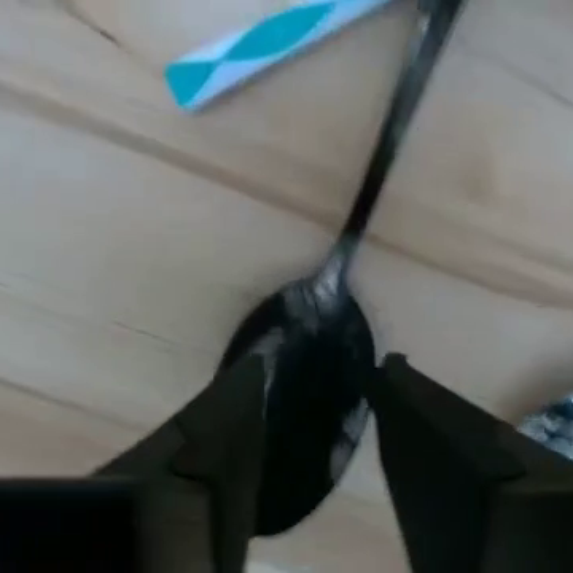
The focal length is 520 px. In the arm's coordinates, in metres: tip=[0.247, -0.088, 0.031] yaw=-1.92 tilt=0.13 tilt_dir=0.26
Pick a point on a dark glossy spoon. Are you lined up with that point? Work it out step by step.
Dark glossy spoon: at (315, 358)
Going straight down, the gripper lands at: (313, 335)
Error right in the picture ≈ 0.000 m
Error up in the picture ≈ -0.006 m
Picture right, in the arm's axes = (cos(yaw), sin(yaw)) = (cos(-1.92), sin(-1.92)) = (-0.342, -0.940)
Picture up, in the arm's axes = (-sin(yaw), cos(yaw)) = (0.940, -0.342)
Move = error right × picture right + error up × picture up = 0.000 × (-0.342, -0.940) + (-0.006) × (0.940, -0.342) = (-0.006, 0.002) m
Target = tip + move = (0.247, -0.088) + (-0.006, 0.002) = (0.241, -0.086) m
Length of the move = √((-0.006)² + 0.002²) = 0.006 m
Lined up (within 0.02 m)? 0.006 < 0.02, so yes
